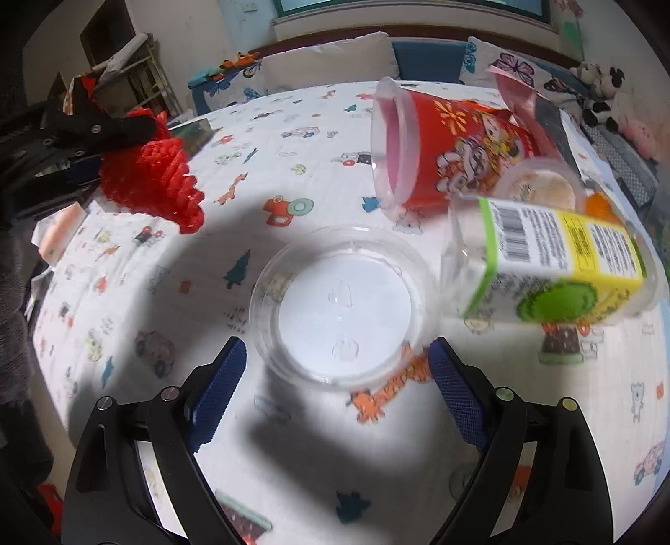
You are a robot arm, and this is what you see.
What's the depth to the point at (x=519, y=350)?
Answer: 0.10 metres
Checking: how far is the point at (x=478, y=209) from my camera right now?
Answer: 0.09 metres
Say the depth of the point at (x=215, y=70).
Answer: 1.04 metres
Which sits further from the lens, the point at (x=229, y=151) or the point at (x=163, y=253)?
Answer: The point at (x=229, y=151)
